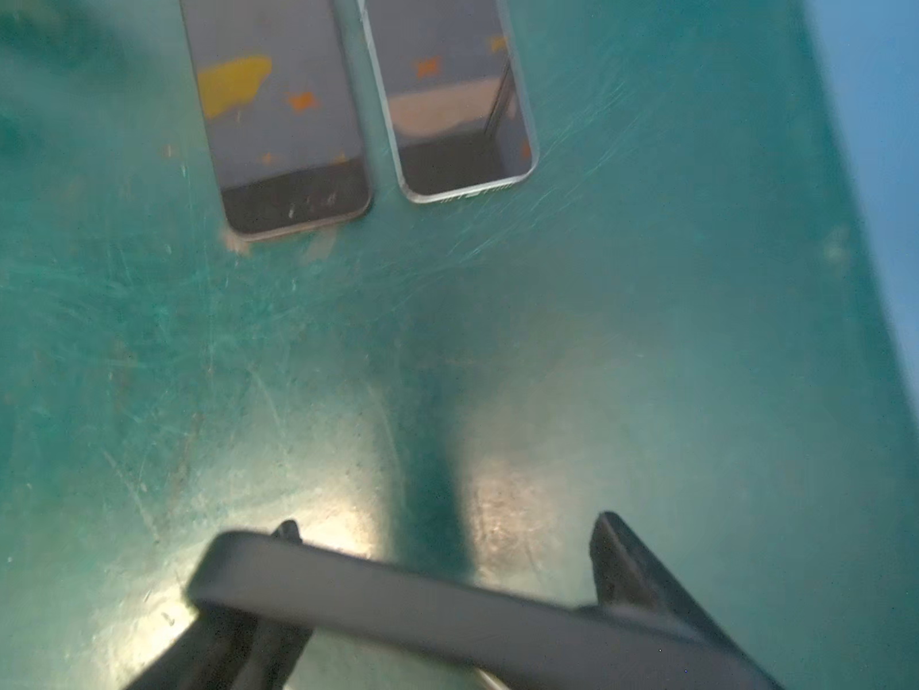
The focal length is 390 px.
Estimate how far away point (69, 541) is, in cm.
17.4
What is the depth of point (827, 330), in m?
0.214
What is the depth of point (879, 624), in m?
0.204
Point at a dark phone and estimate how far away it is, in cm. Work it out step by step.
Position in the image: (285, 142)
Edge pixels: (205, 123), (351, 92)
Apparent size = √((351 − 205)² + (123 − 92)²) = 149 px
Actual size ≈ 7.2 cm
Distance = focal length × actual size ÷ apparent size = 390 × 7.2 ÷ 149 = 18.8 cm
